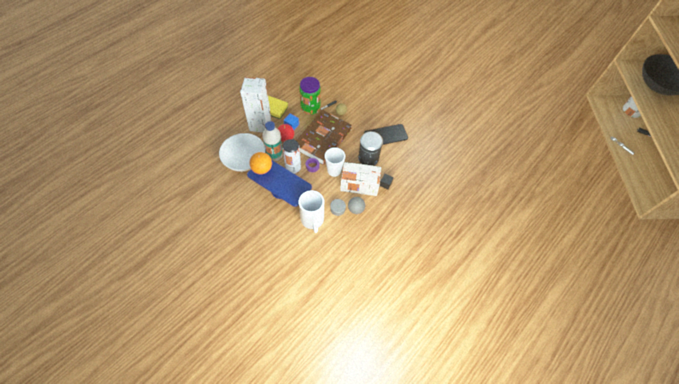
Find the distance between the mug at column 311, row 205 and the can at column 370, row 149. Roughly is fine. roughly 0.3 metres
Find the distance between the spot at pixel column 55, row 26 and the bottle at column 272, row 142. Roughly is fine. roughly 1.2 metres
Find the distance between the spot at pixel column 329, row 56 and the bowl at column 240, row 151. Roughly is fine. roughly 0.6 metres
